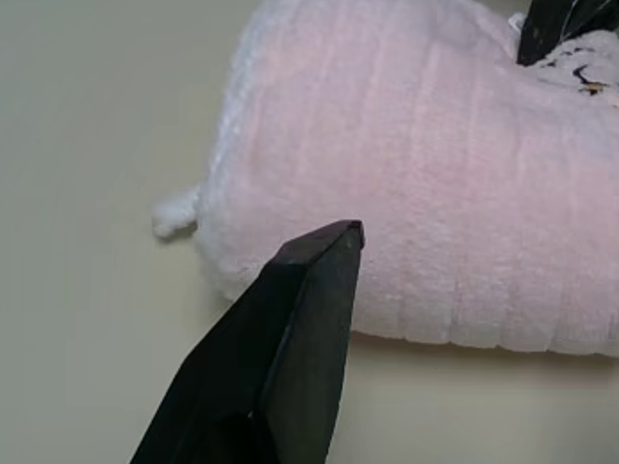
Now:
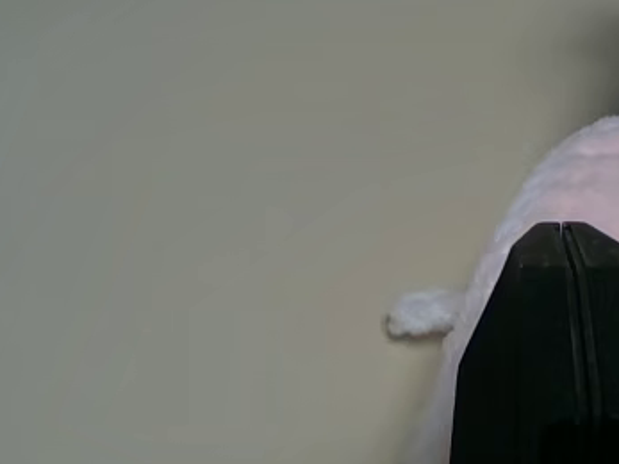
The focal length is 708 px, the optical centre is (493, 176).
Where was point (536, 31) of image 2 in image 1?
out of view
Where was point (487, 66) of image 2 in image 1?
out of view
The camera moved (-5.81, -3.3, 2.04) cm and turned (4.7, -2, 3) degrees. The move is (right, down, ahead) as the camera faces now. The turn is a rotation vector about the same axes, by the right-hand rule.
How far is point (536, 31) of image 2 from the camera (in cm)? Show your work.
Match in image 1: out of view, so can't triangulate
Depth ~ 37.3 cm
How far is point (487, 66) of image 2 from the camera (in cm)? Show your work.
Match in image 1: out of view, so can't triangulate
Depth ~ 35.1 cm
